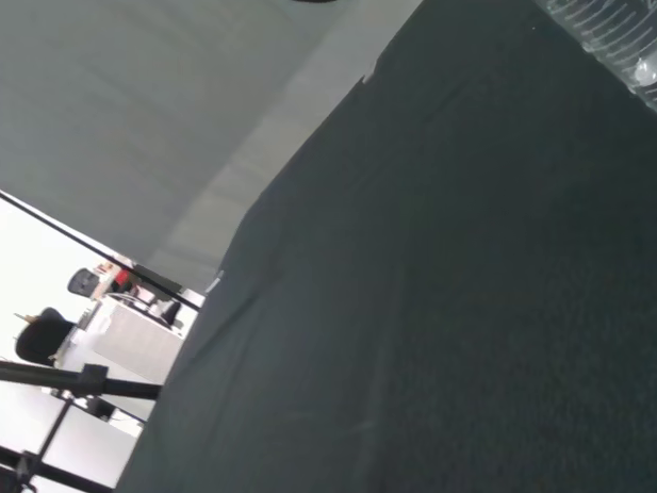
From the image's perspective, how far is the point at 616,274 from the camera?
0.710 feet

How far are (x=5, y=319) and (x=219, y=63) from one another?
5332 mm

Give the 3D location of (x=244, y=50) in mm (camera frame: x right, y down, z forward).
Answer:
(-237, -554, 1846)

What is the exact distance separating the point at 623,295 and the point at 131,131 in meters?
2.112

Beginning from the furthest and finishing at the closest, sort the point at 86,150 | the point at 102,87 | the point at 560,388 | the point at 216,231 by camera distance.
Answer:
the point at 216,231 → the point at 86,150 → the point at 102,87 → the point at 560,388

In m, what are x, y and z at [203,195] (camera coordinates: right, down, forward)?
(-0.446, -0.184, 2.336)

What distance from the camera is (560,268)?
24.3 centimetres

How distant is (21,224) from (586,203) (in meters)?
7.141

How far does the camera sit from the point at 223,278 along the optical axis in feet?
2.808

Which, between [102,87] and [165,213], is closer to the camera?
[102,87]

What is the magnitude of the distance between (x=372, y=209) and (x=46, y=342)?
297.7 centimetres

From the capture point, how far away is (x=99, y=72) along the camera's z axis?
1.985m

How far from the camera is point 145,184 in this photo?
2.333 m

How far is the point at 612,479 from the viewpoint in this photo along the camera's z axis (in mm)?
172

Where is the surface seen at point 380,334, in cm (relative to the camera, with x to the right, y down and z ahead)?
(2.8, 4.7, 34.4)

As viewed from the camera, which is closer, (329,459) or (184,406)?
(329,459)

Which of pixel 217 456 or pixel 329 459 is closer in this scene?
pixel 329 459

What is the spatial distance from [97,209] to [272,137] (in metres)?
0.825

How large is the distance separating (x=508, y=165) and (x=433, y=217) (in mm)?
58

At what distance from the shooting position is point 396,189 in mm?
457

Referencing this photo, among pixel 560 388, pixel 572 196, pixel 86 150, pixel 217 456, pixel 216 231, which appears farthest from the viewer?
pixel 216 231

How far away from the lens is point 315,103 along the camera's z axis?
194.8 cm

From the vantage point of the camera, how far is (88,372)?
0.800 meters
